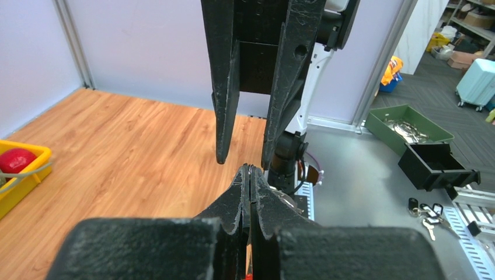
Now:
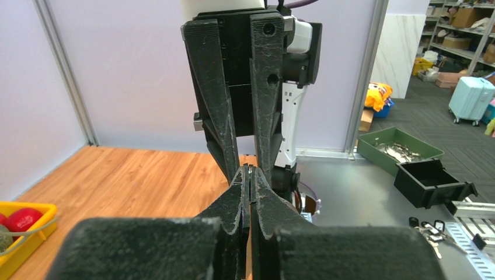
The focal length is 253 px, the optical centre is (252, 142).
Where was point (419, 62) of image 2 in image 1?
[435, 37]
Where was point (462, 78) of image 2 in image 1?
[476, 60]
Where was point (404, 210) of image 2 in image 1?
[405, 190]
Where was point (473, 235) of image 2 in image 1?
[469, 221]
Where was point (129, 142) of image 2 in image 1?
[128, 88]
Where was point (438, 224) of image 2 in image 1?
[436, 207]
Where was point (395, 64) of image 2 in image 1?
[411, 36]
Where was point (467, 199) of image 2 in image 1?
[467, 186]
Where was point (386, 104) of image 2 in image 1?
[394, 79]
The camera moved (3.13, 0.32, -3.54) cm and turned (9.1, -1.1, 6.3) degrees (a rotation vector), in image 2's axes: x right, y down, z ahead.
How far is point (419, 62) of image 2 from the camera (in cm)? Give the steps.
Match in image 1: (435, 37)
Lens distortion: small
With the camera's turn undone = (435, 37) rotated by (-9.1, 1.1, -6.3) degrees = (422, 62)
Shift in x = 422 − 419 = 3 px, too small to triangulate
Depth by eye ≈ 476.7 cm
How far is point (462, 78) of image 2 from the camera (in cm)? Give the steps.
Match in image 1: (476, 60)
Lens distortion: small
With the camera's turn undone = (476, 60) rotated by (-9.1, 1.1, -6.3) degrees = (466, 78)
Shift in x = 466 − 462 = 4 px, too small to triangulate
Depth by eye ≈ 316.4 cm
